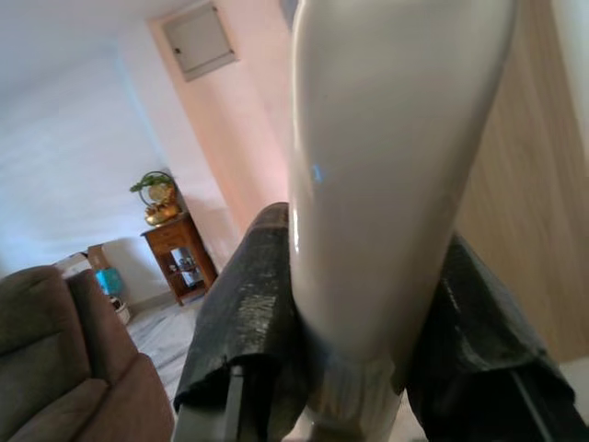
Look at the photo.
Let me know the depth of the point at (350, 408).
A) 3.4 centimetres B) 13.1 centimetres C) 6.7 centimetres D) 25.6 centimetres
C
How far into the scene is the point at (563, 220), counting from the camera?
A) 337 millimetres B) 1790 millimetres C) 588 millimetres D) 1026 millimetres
D
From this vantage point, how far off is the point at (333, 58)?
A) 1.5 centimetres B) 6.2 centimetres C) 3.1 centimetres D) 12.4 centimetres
B
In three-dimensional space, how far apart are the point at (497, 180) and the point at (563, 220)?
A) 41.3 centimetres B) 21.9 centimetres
B
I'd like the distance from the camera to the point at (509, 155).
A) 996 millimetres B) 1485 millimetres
A
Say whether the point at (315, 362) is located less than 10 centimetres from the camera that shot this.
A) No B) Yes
B
